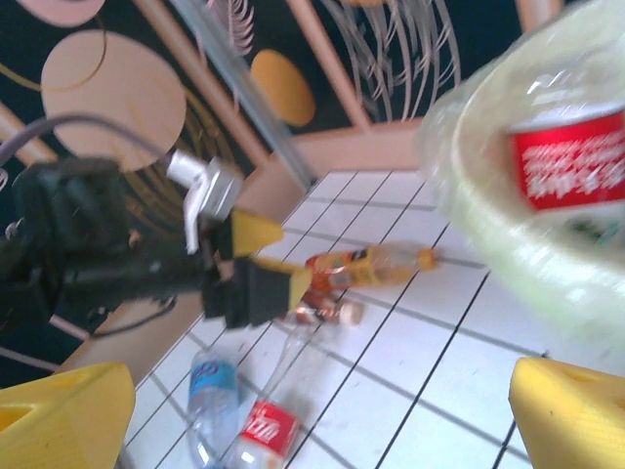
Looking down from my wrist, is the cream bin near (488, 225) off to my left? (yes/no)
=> No
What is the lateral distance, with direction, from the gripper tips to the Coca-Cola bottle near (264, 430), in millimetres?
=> 58 to the left
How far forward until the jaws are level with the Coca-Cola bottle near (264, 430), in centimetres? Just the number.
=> 22.9
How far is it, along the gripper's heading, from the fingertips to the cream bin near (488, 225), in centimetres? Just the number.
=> 7.8
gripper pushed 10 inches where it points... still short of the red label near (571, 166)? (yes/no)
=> No
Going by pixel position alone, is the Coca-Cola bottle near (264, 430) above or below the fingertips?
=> Below
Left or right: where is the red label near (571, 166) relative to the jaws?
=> right
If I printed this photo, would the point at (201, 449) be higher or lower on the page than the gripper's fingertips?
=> Lower
